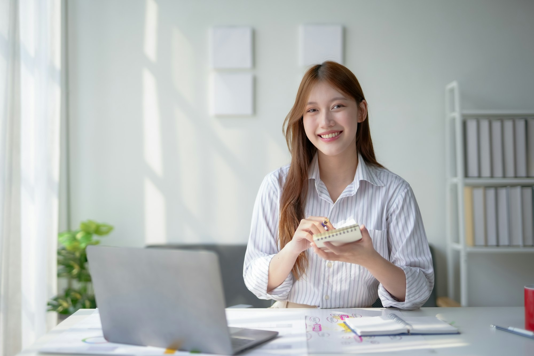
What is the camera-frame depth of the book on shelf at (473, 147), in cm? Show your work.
Opposite edges: (471, 118), (472, 176)
Actual size across the line of sight: about 32.5 cm
Size in the image = sqrt((472 - 471)^2 + (176 - 118)^2) = 58 px
Focal length: about 430 px
Distance = focal length * actual size / size in the image = 430 * 32.5 / 58 = 240.9 cm
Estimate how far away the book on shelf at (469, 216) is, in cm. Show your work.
Opposite edges: (468, 186), (469, 245)
Actual size across the line of sight: about 33.7 cm
Size in the image = sqrt((469 - 468)^2 + (245 - 186)^2) = 59 px
Distance = focal length * actual size / size in the image = 430 * 33.7 / 59 = 245.6 cm
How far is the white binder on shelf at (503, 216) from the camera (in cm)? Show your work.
Opposite edges: (501, 187), (503, 245)
Actual size across the line of sight: about 32.4 cm
Size in the image = sqrt((503 - 501)^2 + (245 - 187)^2) = 58 px
Distance = focal length * actual size / size in the image = 430 * 32.4 / 58 = 240.2 cm
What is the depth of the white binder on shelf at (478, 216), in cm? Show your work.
Opposite edges: (478, 187), (480, 245)
Actual size across the line of sight: about 32.3 cm
Size in the image = sqrt((480 - 478)^2 + (245 - 187)^2) = 58 px
Distance = focal length * actual size / size in the image = 430 * 32.3 / 58 = 239.5 cm
